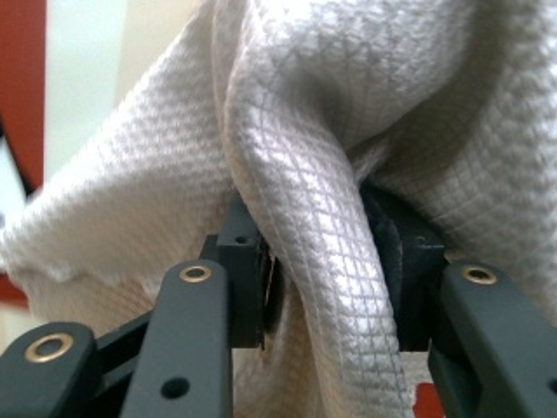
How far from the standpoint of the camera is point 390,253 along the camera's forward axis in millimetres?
77

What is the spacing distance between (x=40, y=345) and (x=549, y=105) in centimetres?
9.3

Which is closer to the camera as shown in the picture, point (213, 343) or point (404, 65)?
point (213, 343)

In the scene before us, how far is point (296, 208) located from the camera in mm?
68

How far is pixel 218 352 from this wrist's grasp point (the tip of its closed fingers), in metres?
0.064

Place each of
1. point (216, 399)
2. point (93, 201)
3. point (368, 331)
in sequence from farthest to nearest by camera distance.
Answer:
point (93, 201), point (368, 331), point (216, 399)

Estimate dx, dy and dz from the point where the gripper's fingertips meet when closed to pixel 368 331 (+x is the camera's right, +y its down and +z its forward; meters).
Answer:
(0.007, 0.016, -0.044)

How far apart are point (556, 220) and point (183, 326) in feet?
0.231

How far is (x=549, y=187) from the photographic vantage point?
70 millimetres

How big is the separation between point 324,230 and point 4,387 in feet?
0.171

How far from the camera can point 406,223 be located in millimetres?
81

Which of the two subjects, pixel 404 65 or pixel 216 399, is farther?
pixel 404 65

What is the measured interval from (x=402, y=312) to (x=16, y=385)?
6.6 cm

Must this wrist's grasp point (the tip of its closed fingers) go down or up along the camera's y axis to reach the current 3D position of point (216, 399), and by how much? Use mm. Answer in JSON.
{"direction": "down", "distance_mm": 17}

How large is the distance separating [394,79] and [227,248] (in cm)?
4.9

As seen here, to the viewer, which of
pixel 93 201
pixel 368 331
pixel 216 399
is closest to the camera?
pixel 216 399

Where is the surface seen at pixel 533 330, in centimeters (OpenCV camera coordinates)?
(3.9, 1.8, 5.7)

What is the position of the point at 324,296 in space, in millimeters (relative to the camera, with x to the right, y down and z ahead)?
(8, 16, 68)

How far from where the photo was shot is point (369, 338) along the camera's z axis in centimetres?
6.8

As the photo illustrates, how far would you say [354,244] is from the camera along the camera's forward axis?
0.228 ft

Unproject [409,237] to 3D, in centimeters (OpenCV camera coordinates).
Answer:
(2.6, 0.6, 7.5)

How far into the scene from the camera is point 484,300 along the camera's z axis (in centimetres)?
6.3

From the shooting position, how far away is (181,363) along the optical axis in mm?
51

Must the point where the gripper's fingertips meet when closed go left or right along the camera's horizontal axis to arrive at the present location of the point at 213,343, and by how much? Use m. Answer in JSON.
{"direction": "left", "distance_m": 0.019}

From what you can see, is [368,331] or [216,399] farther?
[368,331]

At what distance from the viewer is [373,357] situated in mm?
69

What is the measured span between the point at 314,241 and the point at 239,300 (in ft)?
0.070
